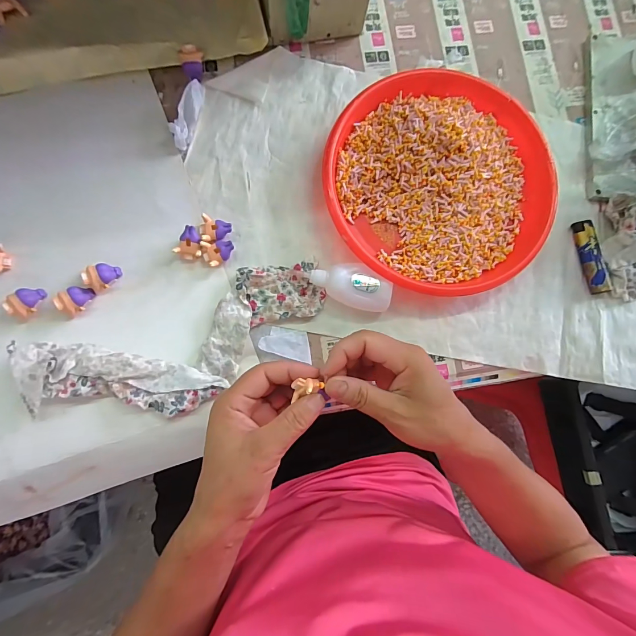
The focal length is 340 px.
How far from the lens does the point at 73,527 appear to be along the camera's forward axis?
767 millimetres

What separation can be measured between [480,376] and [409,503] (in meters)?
0.153

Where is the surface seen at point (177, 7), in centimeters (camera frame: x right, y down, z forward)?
(-15.0, -33.3, 36.5)

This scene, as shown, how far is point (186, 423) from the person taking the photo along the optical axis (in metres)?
0.320

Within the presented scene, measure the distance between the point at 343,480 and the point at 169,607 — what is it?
184 mm

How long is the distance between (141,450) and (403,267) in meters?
0.309

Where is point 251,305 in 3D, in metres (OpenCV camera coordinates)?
(-0.066, -0.013, 0.336)

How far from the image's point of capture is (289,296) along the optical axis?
1.097 ft

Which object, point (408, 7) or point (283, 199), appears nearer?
point (283, 199)

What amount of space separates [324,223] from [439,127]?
0.476 feet

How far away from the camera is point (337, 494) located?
34.7cm

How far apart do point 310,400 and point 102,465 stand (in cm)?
21.2

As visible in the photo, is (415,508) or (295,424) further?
(415,508)

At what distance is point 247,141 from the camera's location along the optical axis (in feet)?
1.184

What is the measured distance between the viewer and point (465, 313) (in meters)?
0.359

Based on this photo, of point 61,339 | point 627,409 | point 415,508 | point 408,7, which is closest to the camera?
point 61,339

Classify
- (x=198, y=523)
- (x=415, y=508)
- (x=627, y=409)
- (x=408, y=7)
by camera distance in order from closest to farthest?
(x=198, y=523), (x=415, y=508), (x=408, y=7), (x=627, y=409)

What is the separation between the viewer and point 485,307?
0.362 m

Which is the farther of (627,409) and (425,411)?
(627,409)

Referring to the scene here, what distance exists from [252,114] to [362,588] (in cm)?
44.0

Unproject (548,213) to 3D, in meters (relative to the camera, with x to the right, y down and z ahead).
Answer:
(0.236, -0.107, 0.348)

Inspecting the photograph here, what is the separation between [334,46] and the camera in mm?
386

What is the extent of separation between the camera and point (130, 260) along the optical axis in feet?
1.103
